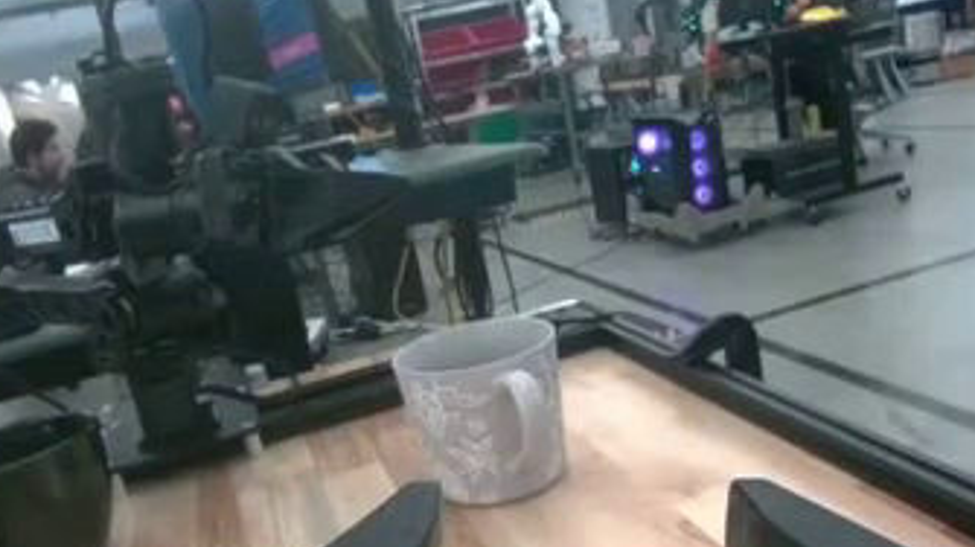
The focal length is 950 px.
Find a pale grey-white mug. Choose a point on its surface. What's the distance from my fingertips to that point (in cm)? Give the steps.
Where the fingertips would meet: pixel (586, 511), depth ≈ 10.9 cm
Pale grey-white mug: pixel (475, 373), depth ≈ 54.2 cm
Ahead = object depth - fingertip depth = 54.2 - 10.9 = 43.3 cm
Right of the fingertips ≈ -2.1 cm
Down from the fingertips ≈ -0.5 cm
Total distance = √(ahead² + right² + down²) = √(43.3² + (-2.1)² + (-0.5)²) = 43.4 cm
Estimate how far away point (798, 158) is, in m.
4.56
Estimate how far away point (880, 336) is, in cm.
306.4
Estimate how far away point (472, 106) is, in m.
5.36
